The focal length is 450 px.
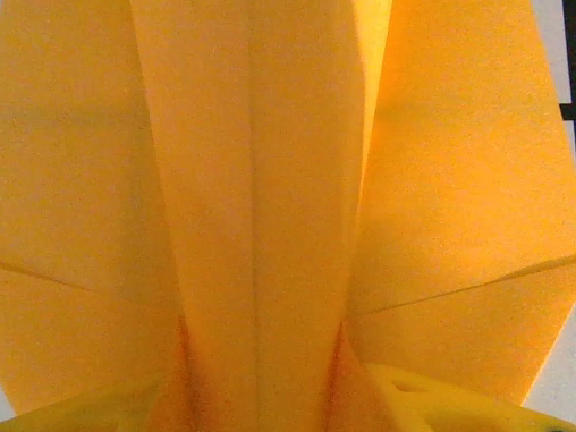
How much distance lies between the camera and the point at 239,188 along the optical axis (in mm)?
81

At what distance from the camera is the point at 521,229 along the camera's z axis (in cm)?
9.6

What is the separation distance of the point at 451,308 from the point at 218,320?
47 mm

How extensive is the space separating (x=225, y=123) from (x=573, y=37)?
3.32 inches

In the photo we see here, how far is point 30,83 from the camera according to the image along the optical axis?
3.80 inches

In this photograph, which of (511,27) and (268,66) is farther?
(511,27)

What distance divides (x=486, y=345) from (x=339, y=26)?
0.068 meters

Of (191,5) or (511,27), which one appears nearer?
(191,5)

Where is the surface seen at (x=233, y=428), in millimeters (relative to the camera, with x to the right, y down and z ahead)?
(-11, 41, 85)

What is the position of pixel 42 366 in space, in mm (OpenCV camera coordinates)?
(-50, 31, 87)

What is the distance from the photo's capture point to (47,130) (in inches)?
3.75

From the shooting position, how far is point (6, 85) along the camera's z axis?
96 millimetres

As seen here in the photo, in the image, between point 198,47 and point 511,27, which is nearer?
point 198,47

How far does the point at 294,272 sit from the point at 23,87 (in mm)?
73

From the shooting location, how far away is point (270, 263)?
82 millimetres

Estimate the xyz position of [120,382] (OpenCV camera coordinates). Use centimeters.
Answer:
(-3.2, 3.2, 8.4)

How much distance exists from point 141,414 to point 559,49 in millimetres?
116

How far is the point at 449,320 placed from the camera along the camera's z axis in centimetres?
9.2

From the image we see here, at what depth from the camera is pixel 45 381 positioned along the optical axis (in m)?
0.086

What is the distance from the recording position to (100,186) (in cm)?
9.4
